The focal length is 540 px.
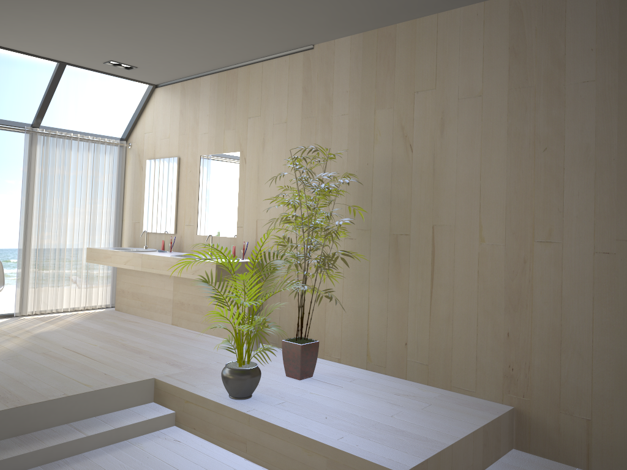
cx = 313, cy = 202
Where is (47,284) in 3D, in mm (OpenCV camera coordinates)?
(-2997, 921, 6105)

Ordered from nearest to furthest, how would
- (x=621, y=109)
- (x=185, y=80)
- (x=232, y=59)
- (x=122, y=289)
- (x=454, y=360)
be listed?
1. (x=621, y=109)
2. (x=454, y=360)
3. (x=232, y=59)
4. (x=185, y=80)
5. (x=122, y=289)

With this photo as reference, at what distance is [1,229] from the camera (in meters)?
14.8

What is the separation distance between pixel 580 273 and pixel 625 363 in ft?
1.82

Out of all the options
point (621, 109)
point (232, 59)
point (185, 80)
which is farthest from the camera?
point (185, 80)

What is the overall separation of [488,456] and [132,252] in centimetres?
402

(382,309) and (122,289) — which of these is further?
(122,289)

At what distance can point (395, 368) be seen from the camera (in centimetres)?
414

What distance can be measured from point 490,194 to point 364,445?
1853mm

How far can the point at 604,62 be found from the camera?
3.28m

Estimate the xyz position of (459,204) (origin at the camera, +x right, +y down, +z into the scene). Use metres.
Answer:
(1.04, 0.02, 3.86)

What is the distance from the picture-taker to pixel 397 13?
4.09 metres

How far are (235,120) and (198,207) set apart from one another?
1.06 metres

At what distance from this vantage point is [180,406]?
3660mm

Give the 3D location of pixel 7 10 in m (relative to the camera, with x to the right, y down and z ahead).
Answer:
(-2.43, -1.53, 4.31)

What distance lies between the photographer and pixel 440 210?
3.95m

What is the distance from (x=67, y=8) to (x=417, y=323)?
3.62m

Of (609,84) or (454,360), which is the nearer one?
(609,84)

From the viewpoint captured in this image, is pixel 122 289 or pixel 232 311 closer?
pixel 232 311

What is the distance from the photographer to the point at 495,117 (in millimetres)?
3720

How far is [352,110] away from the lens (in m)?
4.55

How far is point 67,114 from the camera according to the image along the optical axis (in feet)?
51.5

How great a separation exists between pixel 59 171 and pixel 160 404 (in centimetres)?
350
